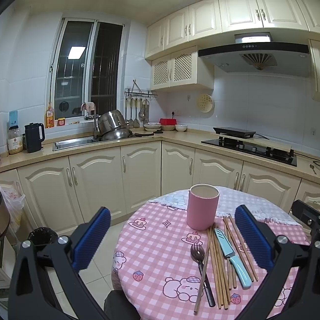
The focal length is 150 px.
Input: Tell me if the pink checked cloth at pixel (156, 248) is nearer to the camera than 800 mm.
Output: yep
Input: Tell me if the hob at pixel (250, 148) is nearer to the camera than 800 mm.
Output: nope
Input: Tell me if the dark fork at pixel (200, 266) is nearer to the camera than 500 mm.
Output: yep
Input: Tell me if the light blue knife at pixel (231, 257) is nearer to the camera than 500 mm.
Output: yep
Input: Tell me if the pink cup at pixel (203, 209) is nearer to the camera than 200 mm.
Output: nope
